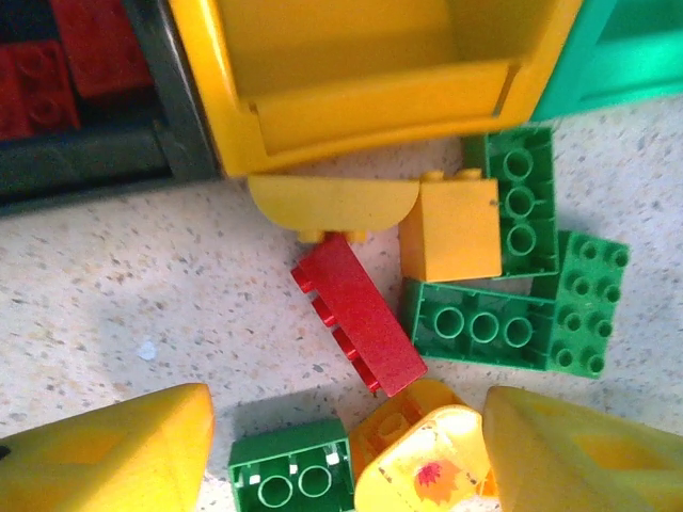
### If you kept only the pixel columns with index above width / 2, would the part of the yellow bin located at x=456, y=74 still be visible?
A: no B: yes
B

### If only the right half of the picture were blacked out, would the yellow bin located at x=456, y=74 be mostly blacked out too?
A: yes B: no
A

